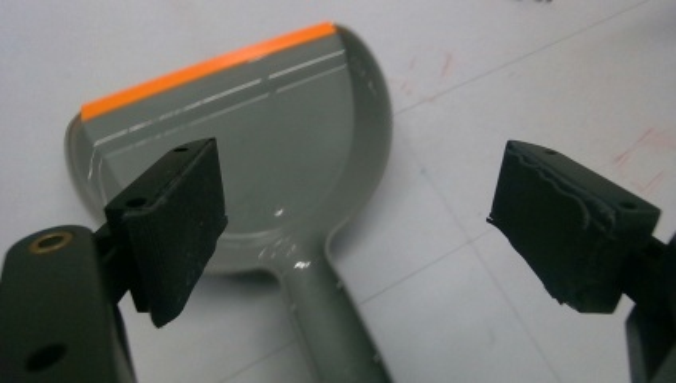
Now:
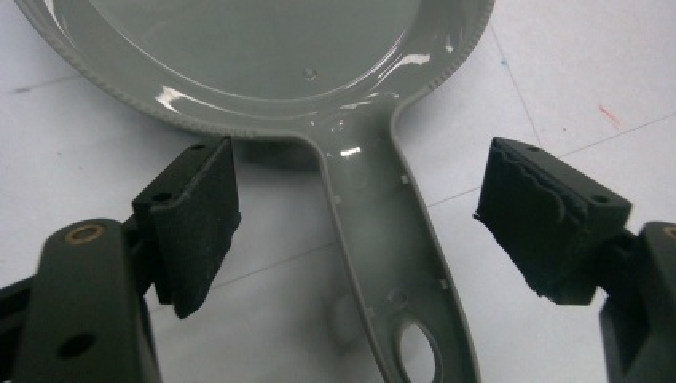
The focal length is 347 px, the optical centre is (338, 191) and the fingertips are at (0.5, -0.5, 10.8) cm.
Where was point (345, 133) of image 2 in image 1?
[297, 253]
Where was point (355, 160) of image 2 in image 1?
[308, 272]
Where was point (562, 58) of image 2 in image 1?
[468, 159]
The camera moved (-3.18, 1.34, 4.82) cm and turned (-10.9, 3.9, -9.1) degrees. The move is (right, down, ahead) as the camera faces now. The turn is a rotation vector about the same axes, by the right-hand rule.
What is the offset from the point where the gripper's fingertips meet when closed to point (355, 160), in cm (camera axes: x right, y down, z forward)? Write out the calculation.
In image 1: (308, 272)
Lens distortion: small
With the camera's turn undone = (308, 272) rotated by (10.9, -3.9, 9.1) degrees = (278, 198)
Parallax in x = 278 - 355 = -77 px
Pixels from centre = 278 - 338 = -60 px
Depth = (focal length * move right - pixels from centre * move ahead) / parallax = (347 * (-3.18) - (-60) * 4.82) / (-77) = (-1103.46 - (-289.2)) / (-77) = -814.26 / (-77) = 10.6 cm
Right of the camera = (x - centre x) * depth / focal length = (355 - 338) * 10.6 / 347 = 0.5 cm
Down from the camera = (y - centre y) * depth / focal length = (160 - 191) * 10.6 / 347 = -0.9 cm
From the fingertips = (right, down, depth) - fingertips = (0.5, -0.9, 10.6) - (0.5, -0.5, 10.8) = (0.0, -0.4, -0.2) cm
Is that point where the fingertips would close? yes
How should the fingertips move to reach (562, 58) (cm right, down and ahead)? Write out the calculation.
In image 1: (468, 159)
Lens distortion: small
With the camera's turn undone = (468, 159) rotated by (10.9, -3.9, 9.1) degrees = (454, 112)
Parallax in x = 454 - 562 = -108 px
Pixels from centre = 454 - 338 = 116 px
Depth = (focal length * move right - pixels from centre * move ahead) / parallax = (347 * (-3.18) - 116 * 4.82) / (-108) = (-1103.46 - 559.12) / (-108) = -1662.58 / (-108) = 15.4 cm
Right of the camera = (x - centre x) * depth / focal length = (562 - 338) * 15.4 / 347 = 9.9 cm
Down from the camera = (y - centre y) * depth / focal length = (58 - 191) * 15.4 / 347 = -5.9 cm
From the fingertips = (right, down, depth) - fingertips = (9.9, -5.9, 15.4) - (0.5, -0.5, 10.8) = (9.4, -5.4, 4.6) cm
Is that point where the fingertips would close? no
